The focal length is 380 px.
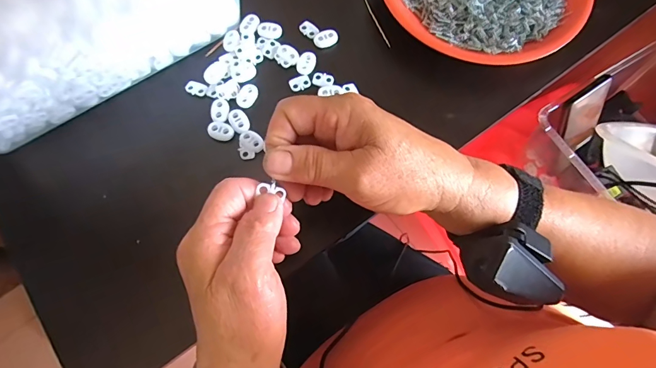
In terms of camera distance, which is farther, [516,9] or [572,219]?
[516,9]

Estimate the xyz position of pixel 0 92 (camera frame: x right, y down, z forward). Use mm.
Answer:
(-237, -66, 273)

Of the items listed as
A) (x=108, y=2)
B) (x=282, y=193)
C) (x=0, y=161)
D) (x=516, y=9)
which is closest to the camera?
(x=282, y=193)

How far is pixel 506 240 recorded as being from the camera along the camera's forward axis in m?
0.21

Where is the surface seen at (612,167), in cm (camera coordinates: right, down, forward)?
(40.8, -2.3, 54.1)

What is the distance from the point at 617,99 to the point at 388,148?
0.63 meters

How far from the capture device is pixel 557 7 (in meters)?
0.34

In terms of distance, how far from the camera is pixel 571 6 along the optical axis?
1.131ft

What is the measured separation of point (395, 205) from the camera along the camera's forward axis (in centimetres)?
22.1

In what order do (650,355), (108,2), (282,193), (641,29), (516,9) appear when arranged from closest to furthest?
(650,355)
(282,193)
(108,2)
(516,9)
(641,29)

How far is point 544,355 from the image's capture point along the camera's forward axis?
0.634ft

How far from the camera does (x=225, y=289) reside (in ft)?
0.61

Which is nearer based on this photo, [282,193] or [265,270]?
[265,270]

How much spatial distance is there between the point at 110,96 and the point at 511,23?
0.36 metres

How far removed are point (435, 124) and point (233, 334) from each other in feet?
0.89

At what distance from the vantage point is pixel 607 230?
0.25 m

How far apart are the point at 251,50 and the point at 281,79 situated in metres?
0.04

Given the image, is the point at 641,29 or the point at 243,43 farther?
the point at 641,29

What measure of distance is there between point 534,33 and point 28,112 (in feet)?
1.41

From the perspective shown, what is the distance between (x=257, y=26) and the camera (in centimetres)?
35.5

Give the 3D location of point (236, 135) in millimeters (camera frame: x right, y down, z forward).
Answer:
(-79, -42, 325)

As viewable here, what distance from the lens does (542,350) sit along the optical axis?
0.646 feet
